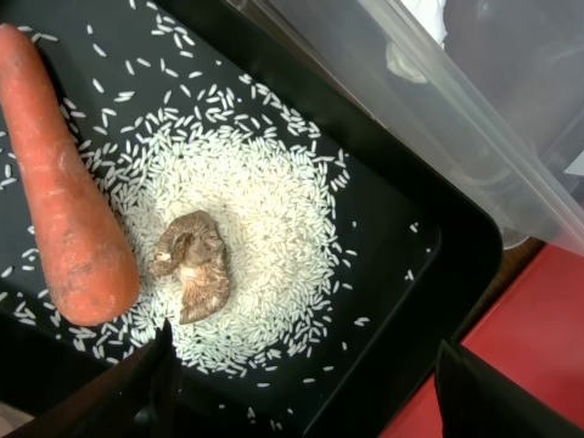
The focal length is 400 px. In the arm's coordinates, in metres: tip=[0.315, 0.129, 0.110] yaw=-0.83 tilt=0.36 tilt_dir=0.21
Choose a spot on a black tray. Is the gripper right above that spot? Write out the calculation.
Black tray: at (3, 357)
Spot straight below the gripper: (263, 253)
Gap right in the picture ≈ -0.117 m
Gap up in the picture ≈ -0.039 m
Picture right, in the arm's axes = (cos(yaw), sin(yaw)) = (cos(-0.83), sin(-0.83)) = (0.675, -0.738)
Picture up, in the arm's axes = (-sin(yaw), cos(yaw)) = (0.738, 0.675)
Move = gap right · picture right + gap up · picture up = -0.117 · (0.675, -0.738) + (-0.039) · (0.738, 0.675) = (-0.108, 0.060) m
Goal = tip + move = (0.315, 0.129) + (-0.108, 0.060) = (0.207, 0.189) m
Distance to move = √((-0.108)² + 0.060²) = 0.124 m
Lined up (within 0.02 m)? 0.124 ≥ 0.02, so no
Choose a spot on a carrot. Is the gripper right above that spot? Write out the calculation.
Carrot: at (89, 262)
Spot straight below the gripper: (263, 253)
Gap right in the picture ≈ -0.074 m
Gap up in the picture ≈ 0.007 m, after correcting for the viewing angle (in raw pixels, the point is below the landing spot)
Picture right, in the arm's axes = (cos(yaw), sin(yaw)) = (cos(-0.83), sin(-0.83)) = (0.675, -0.738)
Picture up, in the arm's axes = (-sin(yaw), cos(yaw)) = (0.738, 0.675)
Move = gap right · picture right + gap up · picture up = -0.074 · (0.675, -0.738) + 0.007 · (0.738, 0.675) = (-0.045, 0.059) m
Goal = tip + move = (0.315, 0.129) + (-0.045, 0.059) = (0.270, 0.188) m
Distance to move = √((-0.045)² + 0.059²) = 0.074 m
Lined up (within 0.02 m)? 0.074 ≥ 0.02, so no
